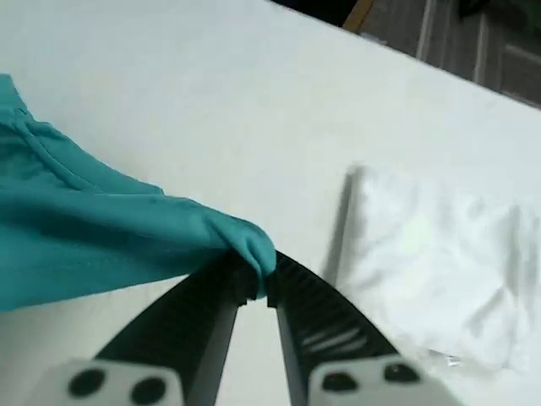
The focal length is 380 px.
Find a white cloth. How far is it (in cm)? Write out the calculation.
Position in the image: (438, 266)
Edge pixels: (425, 363), (451, 191)
Apparent size = √((451 - 425)² + (363 - 191)²) = 174 px
Physical size ≈ 14.1 cm
Distance from the camera = focal length · physical size / apparent size = 380 · 14.1 / 174 = 30.8 cm
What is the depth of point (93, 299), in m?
0.263
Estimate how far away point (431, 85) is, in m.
0.377
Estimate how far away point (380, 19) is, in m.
1.295
